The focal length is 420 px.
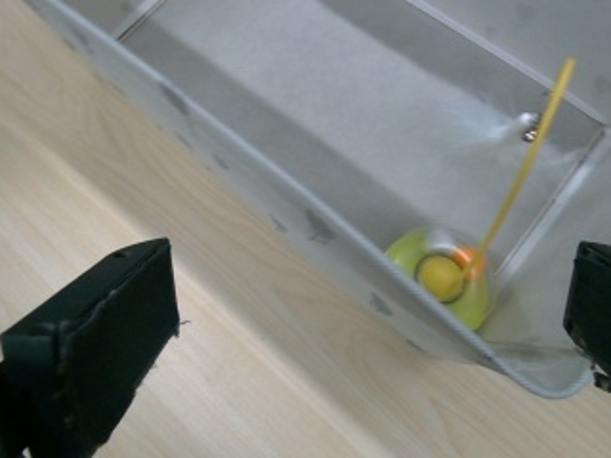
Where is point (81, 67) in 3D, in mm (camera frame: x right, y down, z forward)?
(-239, -172, 456)

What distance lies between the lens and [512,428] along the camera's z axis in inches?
12.48

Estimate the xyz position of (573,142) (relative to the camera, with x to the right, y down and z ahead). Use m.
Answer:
(0.246, -0.080, 0.363)

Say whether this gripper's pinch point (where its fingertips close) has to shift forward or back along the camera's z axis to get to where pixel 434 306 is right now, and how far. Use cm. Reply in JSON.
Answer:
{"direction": "forward", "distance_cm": 4.6}

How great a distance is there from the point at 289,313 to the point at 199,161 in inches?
6.39

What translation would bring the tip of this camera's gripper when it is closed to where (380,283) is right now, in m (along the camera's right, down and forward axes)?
(0.020, 0.019, 0.081)

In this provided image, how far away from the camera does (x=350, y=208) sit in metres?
0.375

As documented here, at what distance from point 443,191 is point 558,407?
0.199 metres

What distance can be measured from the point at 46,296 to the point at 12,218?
0.298 feet

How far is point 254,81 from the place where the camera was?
420 millimetres

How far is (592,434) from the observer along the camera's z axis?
0.308m

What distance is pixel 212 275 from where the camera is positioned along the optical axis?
0.380 metres

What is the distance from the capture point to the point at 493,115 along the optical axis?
0.379 meters

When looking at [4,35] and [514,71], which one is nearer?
[514,71]

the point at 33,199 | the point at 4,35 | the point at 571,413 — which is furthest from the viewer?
the point at 4,35

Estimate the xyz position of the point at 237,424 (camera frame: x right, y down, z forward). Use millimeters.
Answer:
(-55, 162, 345)

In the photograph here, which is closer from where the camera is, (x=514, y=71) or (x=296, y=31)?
(x=514, y=71)

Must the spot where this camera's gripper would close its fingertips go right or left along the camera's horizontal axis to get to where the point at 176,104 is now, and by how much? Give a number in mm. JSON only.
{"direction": "left", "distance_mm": 81}

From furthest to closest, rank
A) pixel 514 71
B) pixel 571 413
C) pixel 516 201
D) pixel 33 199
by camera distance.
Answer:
pixel 33 199 → pixel 514 71 → pixel 516 201 → pixel 571 413

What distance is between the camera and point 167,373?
0.363 metres

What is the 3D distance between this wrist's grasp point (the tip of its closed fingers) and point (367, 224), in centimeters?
26.1

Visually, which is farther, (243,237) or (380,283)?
(243,237)

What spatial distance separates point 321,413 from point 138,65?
0.926 feet

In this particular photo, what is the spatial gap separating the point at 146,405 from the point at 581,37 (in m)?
0.475

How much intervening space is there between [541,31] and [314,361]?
347 mm

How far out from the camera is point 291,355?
13.92 inches

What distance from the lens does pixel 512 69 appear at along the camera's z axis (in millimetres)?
387
